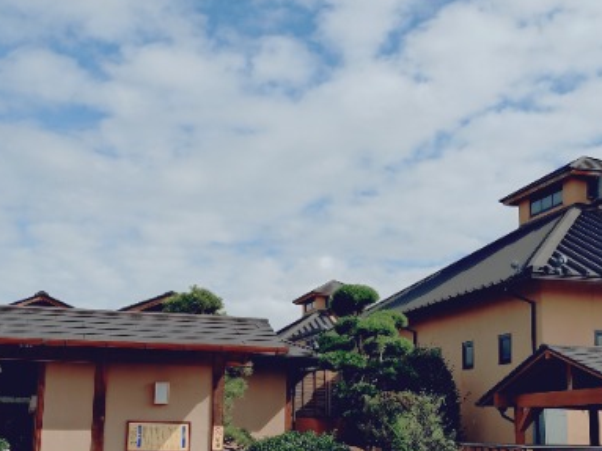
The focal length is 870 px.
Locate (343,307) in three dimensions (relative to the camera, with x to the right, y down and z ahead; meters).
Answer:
(1.14, 2.20, 23.23)

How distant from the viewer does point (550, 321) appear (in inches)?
801

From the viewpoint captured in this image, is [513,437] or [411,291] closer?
[513,437]

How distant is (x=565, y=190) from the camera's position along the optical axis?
2823 centimetres

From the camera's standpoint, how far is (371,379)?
70.5 feet

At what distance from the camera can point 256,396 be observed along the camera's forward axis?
87.7 feet

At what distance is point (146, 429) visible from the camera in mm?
14404

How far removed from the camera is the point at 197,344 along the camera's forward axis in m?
13.9

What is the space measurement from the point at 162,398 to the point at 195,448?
40.4 inches

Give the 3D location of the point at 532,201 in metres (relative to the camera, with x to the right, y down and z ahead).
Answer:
(8.00, -0.79, 30.17)

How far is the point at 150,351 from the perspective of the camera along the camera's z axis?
47.8 feet

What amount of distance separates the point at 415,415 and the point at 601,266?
5876 mm

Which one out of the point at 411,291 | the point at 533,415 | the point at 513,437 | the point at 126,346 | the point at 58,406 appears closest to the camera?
the point at 126,346

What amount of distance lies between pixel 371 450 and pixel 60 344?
858 centimetres

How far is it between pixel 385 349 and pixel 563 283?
468cm

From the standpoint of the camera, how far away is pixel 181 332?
14.5 meters

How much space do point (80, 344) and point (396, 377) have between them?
979 cm

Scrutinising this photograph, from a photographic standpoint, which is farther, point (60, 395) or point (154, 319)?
point (60, 395)

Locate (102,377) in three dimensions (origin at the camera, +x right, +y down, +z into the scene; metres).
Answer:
(-3.27, 2.53, 14.36)

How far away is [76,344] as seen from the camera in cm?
1373

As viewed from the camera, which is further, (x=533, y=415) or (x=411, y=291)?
(x=411, y=291)

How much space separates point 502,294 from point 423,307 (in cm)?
461

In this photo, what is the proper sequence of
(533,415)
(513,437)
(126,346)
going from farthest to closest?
(513,437), (533,415), (126,346)
